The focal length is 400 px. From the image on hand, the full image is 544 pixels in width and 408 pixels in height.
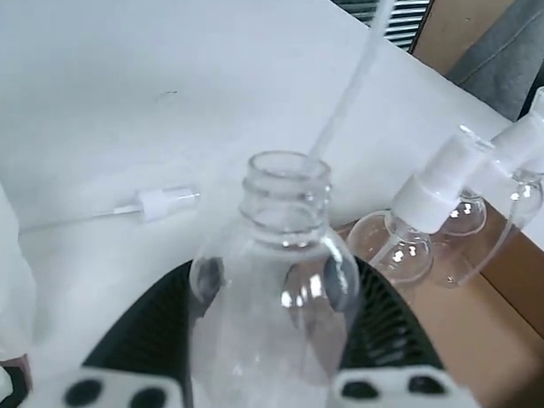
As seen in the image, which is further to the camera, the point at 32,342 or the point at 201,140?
the point at 201,140

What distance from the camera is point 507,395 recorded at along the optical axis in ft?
0.785

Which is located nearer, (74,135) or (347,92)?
(74,135)

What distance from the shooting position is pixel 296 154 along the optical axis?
13.85 inches

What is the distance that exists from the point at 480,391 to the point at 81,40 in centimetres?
47.3

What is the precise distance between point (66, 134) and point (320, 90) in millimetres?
262

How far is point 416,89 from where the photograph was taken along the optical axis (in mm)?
492

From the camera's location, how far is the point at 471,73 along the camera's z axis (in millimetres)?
489

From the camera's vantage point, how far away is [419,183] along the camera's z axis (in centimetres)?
15.6

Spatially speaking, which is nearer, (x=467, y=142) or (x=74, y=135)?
(x=467, y=142)

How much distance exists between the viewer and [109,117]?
1.168ft

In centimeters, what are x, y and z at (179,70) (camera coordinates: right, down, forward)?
(-9.7, -14.1, 42.4)

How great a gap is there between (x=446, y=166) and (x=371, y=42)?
474mm

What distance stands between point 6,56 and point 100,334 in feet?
1.004

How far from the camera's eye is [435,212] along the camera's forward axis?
153 mm

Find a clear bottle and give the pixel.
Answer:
(285, 197)

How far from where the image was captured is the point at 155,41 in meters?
0.454

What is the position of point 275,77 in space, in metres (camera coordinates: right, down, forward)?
(0.004, -0.143, 0.451)
